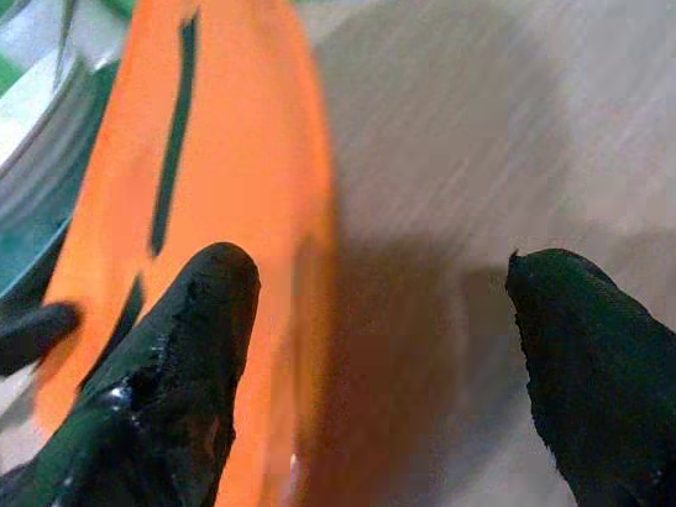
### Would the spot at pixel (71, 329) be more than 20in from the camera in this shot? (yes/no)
no

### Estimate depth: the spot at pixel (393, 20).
I'd estimate 223mm.

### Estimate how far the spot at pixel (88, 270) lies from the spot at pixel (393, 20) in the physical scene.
~194mm

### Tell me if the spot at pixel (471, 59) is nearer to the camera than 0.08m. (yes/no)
no

